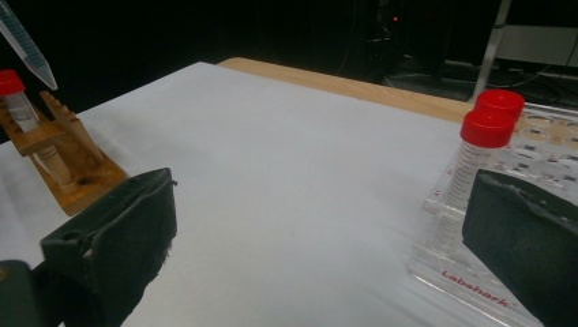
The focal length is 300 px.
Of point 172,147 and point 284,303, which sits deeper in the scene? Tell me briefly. When point 172,147 and point 284,303 are compared by camera distance, the farther is point 172,147.
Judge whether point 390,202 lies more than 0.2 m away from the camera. Yes.
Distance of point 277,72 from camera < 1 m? Yes.
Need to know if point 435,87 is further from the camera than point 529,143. Yes.
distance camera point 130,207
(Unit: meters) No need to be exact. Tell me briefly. The distance from the camera to point 130,207 is 0.07 m.
